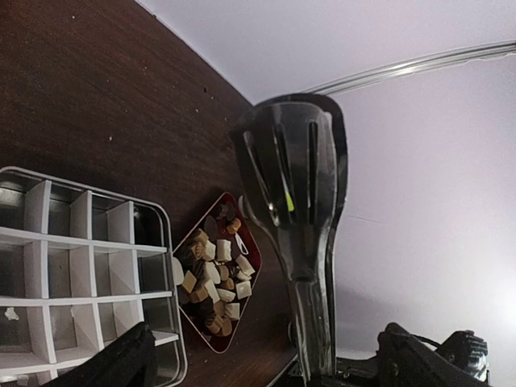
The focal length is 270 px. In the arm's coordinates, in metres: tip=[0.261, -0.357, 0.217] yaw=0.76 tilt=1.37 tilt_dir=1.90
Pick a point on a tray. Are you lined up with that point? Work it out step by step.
Tray: pixel (86, 266)
Where the gripper would land if it went straight down: (51, 329)
Offset right in the image ≈ -0.003 m
Offset up in the image ≈ 0.055 m
Image right, in the arm's axes = (cos(yaw), sin(yaw)) = (cos(0.76), sin(0.76)) = (0.725, 0.689)
Image up, in the arm's axes = (-sin(yaw), cos(yaw)) = (-0.689, 0.725)
Move = offset right · image right + offset up · image up = -0.003 · (0.725, 0.689) + 0.055 · (-0.689, 0.725) = (-0.040, 0.038) m
New position = tip + move = (0.261, -0.357) + (-0.040, 0.038) = (0.221, -0.319) m
Length of the move = √((-0.040)² + 0.038²) = 0.055 m
Lined up (within 0.02 m)? 0.055 ≥ 0.02, so no
